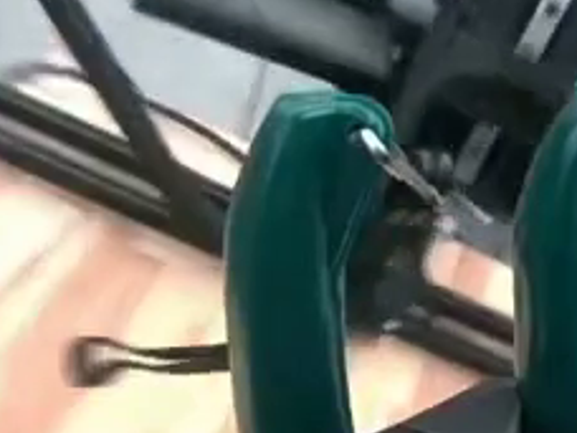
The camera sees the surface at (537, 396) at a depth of 90mm.
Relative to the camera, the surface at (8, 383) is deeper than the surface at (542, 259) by 512mm.
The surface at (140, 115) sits 723mm from the camera.
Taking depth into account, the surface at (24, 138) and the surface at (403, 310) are 355mm apart.
